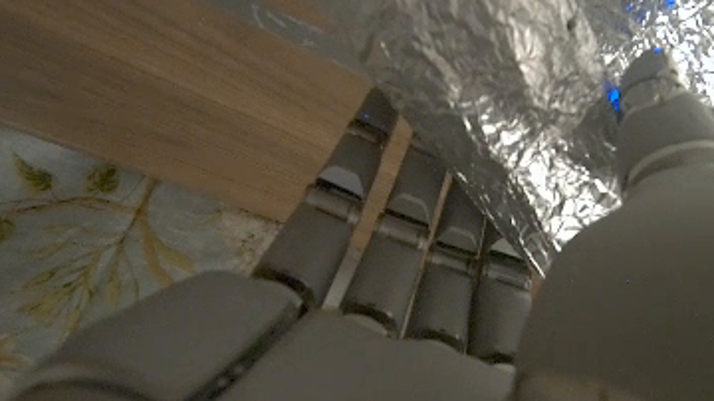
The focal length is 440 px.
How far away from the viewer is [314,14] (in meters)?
0.250

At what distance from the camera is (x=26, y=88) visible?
0.403 meters

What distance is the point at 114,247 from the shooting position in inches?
18.01

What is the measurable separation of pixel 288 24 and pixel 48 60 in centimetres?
19.0

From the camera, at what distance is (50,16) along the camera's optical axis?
1.051 feet

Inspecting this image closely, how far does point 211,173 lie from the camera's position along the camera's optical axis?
445 mm

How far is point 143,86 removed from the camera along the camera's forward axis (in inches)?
13.98

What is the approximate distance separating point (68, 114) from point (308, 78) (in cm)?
22.7

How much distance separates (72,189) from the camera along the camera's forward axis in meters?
0.480

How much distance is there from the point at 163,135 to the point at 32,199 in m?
0.149

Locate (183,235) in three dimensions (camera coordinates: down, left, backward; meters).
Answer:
(0.033, 0.156, -0.472)

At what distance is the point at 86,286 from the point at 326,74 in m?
0.291

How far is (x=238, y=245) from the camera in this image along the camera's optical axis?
0.477 meters

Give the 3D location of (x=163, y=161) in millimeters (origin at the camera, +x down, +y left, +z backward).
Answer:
(-29, 161, -449)

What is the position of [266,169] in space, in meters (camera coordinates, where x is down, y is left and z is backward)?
(-0.023, 0.070, -0.410)

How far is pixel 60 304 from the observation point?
430mm
